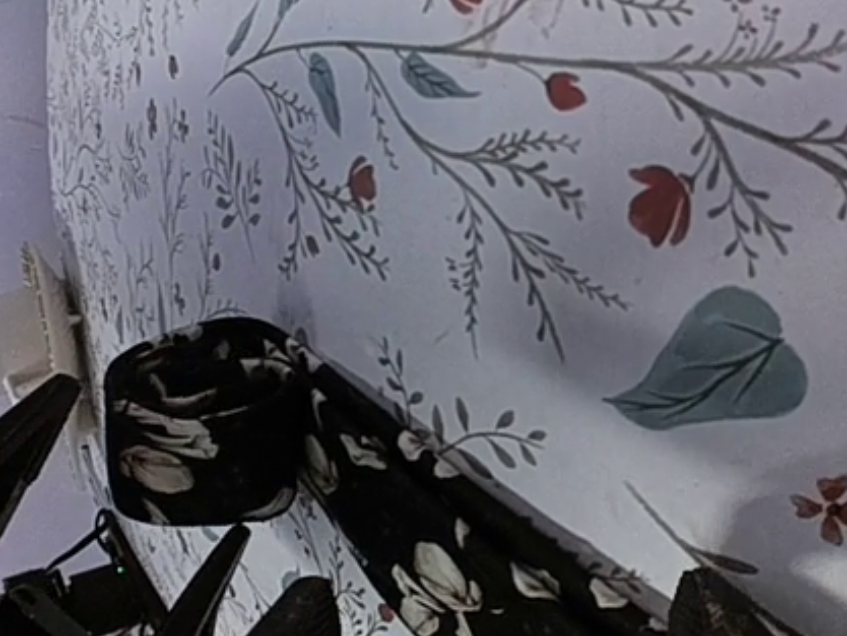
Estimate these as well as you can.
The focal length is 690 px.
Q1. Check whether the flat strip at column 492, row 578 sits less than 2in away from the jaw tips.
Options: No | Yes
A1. Yes

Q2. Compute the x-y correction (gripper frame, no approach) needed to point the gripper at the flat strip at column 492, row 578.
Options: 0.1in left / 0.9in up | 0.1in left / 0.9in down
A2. 0.1in left / 0.9in down

